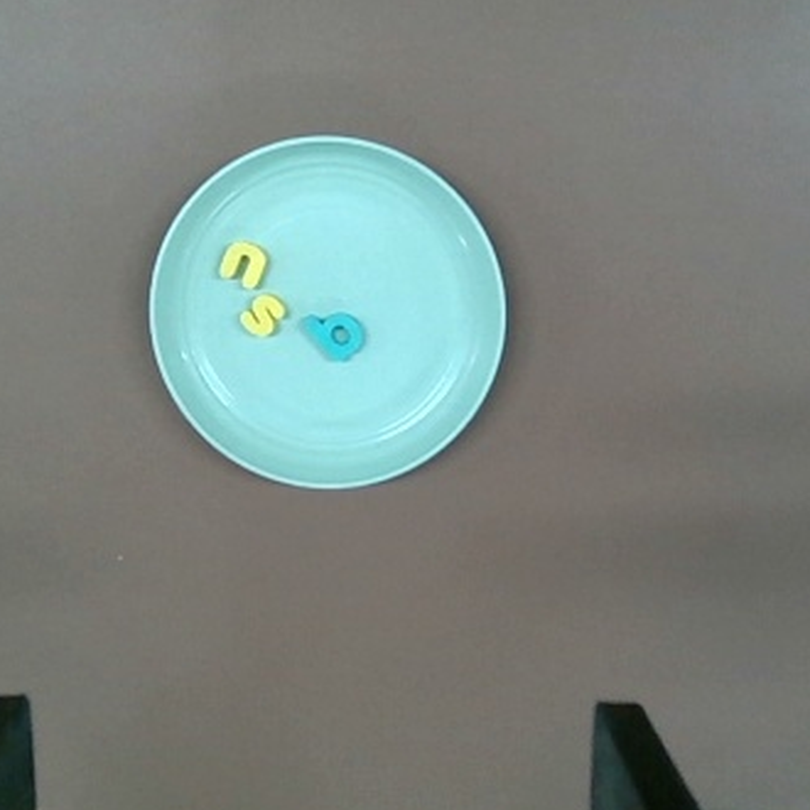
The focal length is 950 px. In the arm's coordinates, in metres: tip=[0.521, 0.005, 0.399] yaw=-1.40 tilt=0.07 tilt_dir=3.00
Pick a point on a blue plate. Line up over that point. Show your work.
Blue plate: pixel (364, 236)
Spot straight below the gripper: (373, 355)
Offset right in the image ≈ -0.004 m
Offset up in the image ≈ 0.069 m
Image right, in the arm's axes = (cos(yaw), sin(yaw)) = (cos(-1.40), sin(-1.40)) = (0.170, -0.985)
Image up, in the arm's axes = (-sin(yaw), cos(yaw)) = (0.985, 0.170)
Move = offset right · image right + offset up · image up = -0.004 · (0.170, -0.985) + 0.069 · (0.985, 0.170) = (0.067, 0.016) m
Goal = tip + move = (0.521, 0.005) + (0.067, 0.016) = (0.588, 0.021) m
Length of the move = √(0.067² + 0.016²) = 0.069 m
Lined up before the move (within 0.02 m)? 0.069 ≥ 0.02, so no
